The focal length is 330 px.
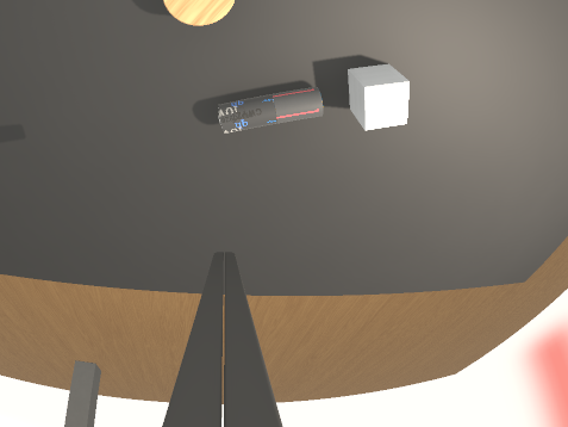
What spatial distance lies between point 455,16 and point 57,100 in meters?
0.302

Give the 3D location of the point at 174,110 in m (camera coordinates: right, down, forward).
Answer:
(-0.077, -0.075, 0.217)

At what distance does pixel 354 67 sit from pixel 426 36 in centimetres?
6.3

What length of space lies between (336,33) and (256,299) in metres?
1.789

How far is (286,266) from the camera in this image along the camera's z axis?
0.370 meters

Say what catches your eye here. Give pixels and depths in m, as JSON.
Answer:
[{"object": "block", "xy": [379, 96], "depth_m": 0.198}, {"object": "battery", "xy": [270, 110], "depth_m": 0.209}]

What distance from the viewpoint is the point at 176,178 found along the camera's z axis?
26.0cm

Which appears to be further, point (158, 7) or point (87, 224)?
point (87, 224)

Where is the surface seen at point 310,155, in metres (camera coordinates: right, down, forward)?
(0.022, -0.047, 0.265)

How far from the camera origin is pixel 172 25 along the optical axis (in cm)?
17.4

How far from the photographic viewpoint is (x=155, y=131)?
0.742 ft

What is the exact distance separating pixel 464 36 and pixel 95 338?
2.661 metres

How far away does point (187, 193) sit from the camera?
274 mm

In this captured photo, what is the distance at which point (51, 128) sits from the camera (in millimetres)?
202

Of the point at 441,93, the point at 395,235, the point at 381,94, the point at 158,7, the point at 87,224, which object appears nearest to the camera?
the point at 158,7

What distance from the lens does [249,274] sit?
0.372m

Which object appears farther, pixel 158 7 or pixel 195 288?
pixel 195 288

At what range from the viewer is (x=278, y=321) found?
6.895 feet
